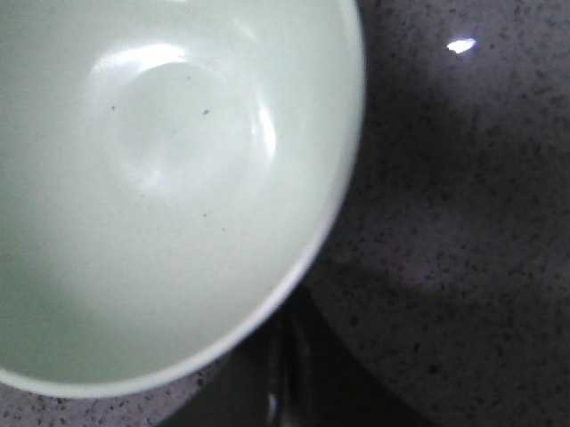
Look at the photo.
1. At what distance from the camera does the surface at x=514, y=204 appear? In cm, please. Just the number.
13.0
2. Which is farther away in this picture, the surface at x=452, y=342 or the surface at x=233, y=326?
surface at x=452, y=342
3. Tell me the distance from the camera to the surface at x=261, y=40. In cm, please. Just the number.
13.3
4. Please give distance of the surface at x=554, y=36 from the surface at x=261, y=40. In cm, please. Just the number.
8.7
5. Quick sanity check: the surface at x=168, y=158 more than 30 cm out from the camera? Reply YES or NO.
NO.
